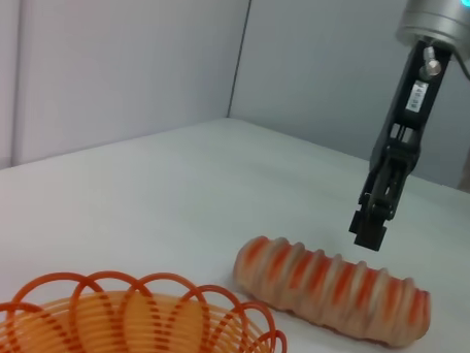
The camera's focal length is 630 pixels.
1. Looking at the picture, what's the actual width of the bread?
Approximately 45 millimeters
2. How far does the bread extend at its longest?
Approximately 139 millimeters
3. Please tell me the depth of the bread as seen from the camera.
Approximately 412 millimeters
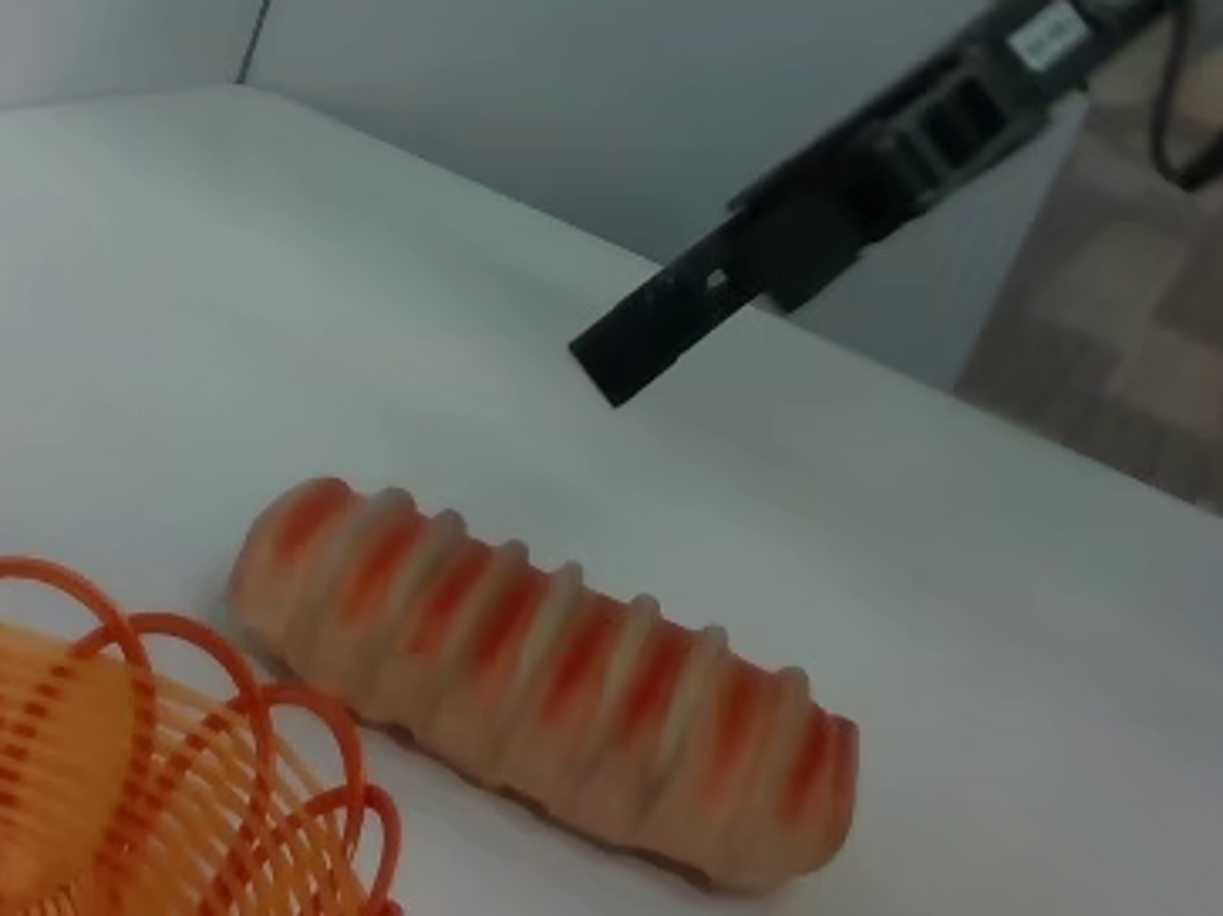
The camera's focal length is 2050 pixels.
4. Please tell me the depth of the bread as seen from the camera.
Approximately 416 millimeters
